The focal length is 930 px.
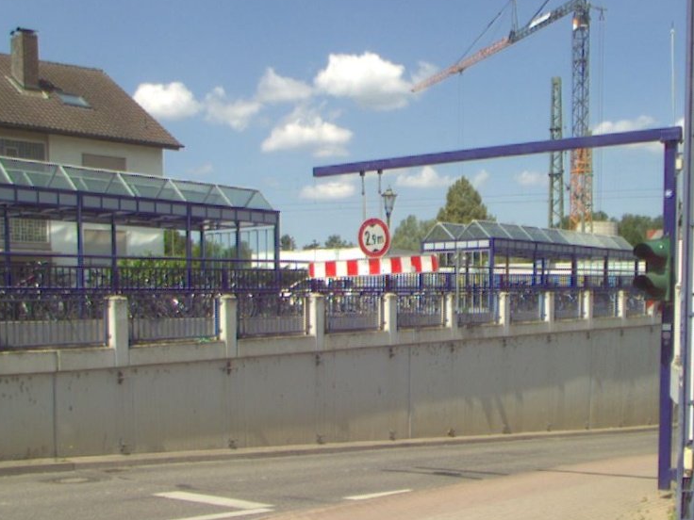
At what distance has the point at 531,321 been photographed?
27494mm

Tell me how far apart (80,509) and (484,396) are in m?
15.8

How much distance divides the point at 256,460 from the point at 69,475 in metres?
4.40

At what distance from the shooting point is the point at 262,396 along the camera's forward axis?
1884 cm

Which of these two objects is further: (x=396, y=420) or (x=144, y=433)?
(x=396, y=420)

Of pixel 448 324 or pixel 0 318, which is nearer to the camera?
pixel 0 318

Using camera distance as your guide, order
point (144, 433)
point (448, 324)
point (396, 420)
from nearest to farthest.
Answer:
point (144, 433) < point (396, 420) < point (448, 324)

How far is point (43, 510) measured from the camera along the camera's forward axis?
10648 mm

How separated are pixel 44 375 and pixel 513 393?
48.9 ft

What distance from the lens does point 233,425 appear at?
18180mm

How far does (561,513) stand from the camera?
1016cm

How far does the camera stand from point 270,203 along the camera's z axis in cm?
2311

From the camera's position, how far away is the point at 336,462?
57.8 feet

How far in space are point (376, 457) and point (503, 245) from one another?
13.4 metres

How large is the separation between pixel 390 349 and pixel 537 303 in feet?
23.7

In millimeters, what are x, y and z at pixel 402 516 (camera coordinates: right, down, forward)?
(594, 2653, 9721)

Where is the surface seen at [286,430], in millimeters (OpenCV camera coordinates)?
(-1285, 3483, 19304)

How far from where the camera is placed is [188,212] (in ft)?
68.3

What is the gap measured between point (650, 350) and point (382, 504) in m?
25.1

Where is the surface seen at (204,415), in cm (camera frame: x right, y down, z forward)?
(-276, 290, 1768)

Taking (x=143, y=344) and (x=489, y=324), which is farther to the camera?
(x=489, y=324)

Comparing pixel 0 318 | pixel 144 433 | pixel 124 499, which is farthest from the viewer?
pixel 144 433

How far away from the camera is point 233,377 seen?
18.3 meters
